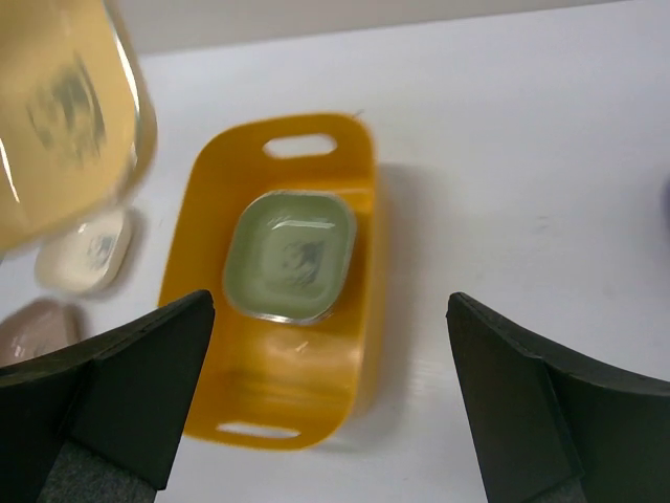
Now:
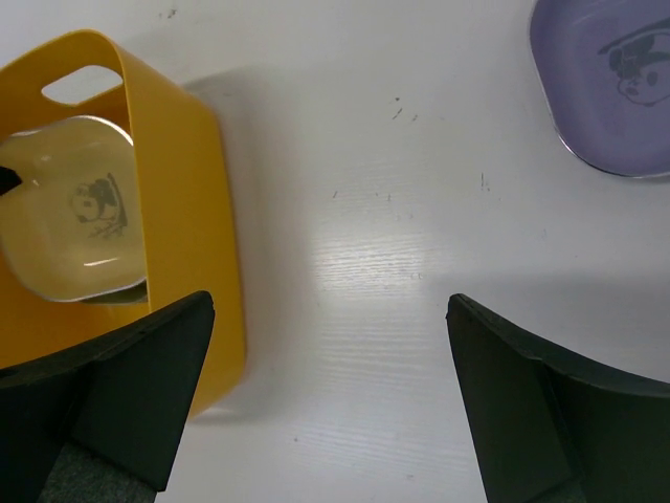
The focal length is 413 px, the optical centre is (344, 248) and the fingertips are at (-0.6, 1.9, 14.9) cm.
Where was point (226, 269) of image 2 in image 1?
[378, 315]
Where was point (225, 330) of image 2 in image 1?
[366, 367]
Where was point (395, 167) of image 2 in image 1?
[532, 263]
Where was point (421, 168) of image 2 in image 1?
[555, 268]
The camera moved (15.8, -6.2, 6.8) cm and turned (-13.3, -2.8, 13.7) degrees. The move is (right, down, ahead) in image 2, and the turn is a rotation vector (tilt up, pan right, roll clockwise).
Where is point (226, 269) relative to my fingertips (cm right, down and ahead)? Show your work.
In image 1: (378, 315)
Lens distortion: small
Without the rotation = (378, 315) rotated by (13.3, 2.8, -13.7) degrees = (401, 207)
Disparity in x = 401 − 226 = 175 px
Pixels from centre = 401 − 344 = 57 px
Depth = (focal length × move right − pixels from centre × move ahead) ÷ disparity = (413 × 15.8 − 57 × 6.8) ÷ 175 = (6525.4 − 387.6) ÷ 175 = 6137.8 ÷ 175 = 35.1 cm
Right of the camera = (x − centre x) × depth ÷ focal length = (226 − 344) × 35.1 ÷ 413 = -10.0 cm
Down from the camera = (y − centre y) × depth ÷ focal length = (269 − 248) × 35.1 ÷ 413 = 1.8 cm
Offset = (right, down, depth) − fingertips = (-10.0, 1.8, 35.1) − (-0.6, 1.9, 14.9) = (-9.4, -0.1, 20.2) cm
Between the fingers? no
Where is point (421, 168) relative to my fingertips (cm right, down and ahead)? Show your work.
In image 1: (555, 268)
Lens distortion: small
Without the rotation = (555, 268) rotated by (13.3, 2.8, -13.7) degrees = (575, 115)
Disparity in x = 575 − 421 = 154 px
Pixels from centre = 575 − 344 = 231 px
Depth = (focal length × move right − pixels from centre × move ahead) ÷ disparity = (413 × 15.8 − 231 × 6.8) ÷ 154 = (6525.4 − 1570.8) ÷ 154 = 4954.6 ÷ 154 = 32.2 cm
Right of the camera = (x − centre x) × depth ÷ focal length = (421 − 344) × 32.2 ÷ 413 = 6.0 cm
Down from the camera = (y − centre y) × depth ÷ focal length = (168 − 248) × 32.2 ÷ 413 = -6.2 cm
Offset = (right, down, depth) − fingertips = (6.0, -6.2, 32.2) − (-0.6, 1.9, 14.9) = (6.6, -8.1, 17.3) cm
Between the fingers? no
